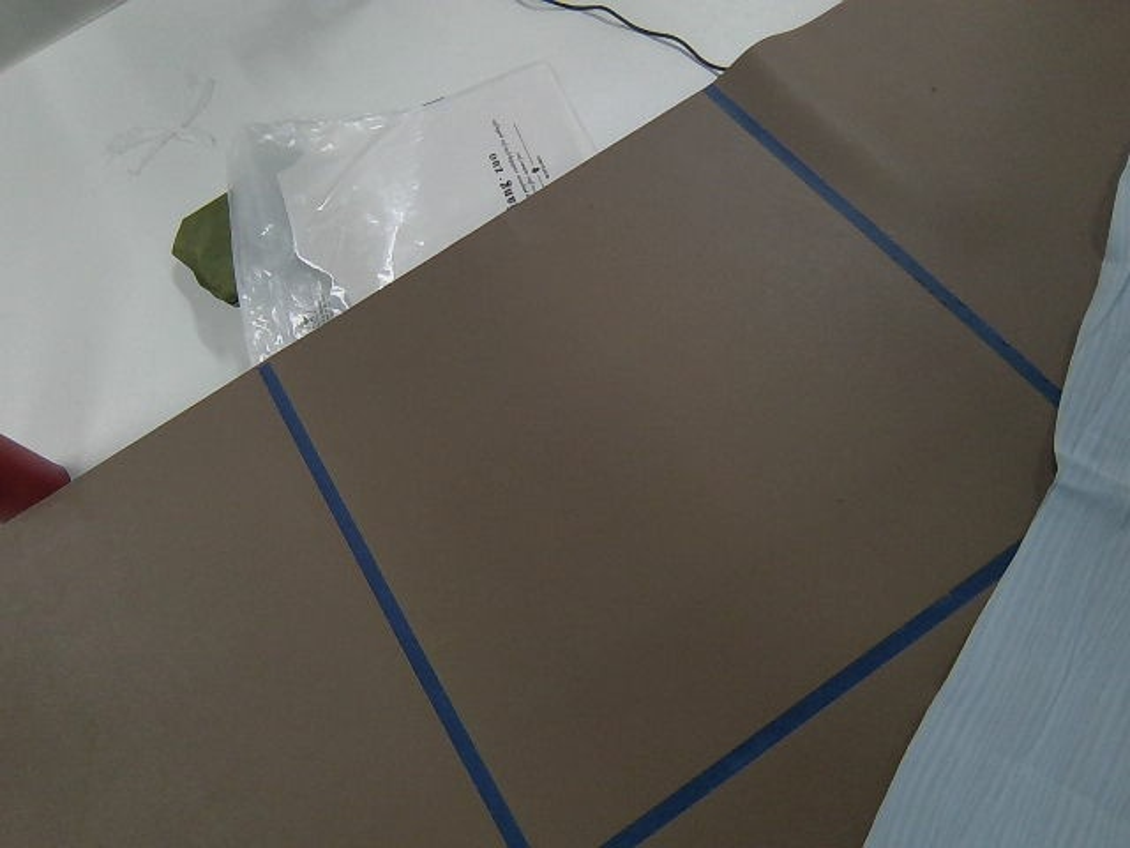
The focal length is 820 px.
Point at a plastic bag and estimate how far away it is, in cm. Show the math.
Location: (343, 204)
Opposite edges: (233, 256), (549, 69)
Size in the image = sqrt((549 - 233)^2 + (256 - 69)^2) = 367 px
Actual size: about 36.0 cm
Depth = focal length * actual size / size in the image = 820 * 36.0 / 367 = 80.4 cm
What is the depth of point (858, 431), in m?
0.501
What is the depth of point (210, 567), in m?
0.535
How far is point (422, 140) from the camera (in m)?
0.809
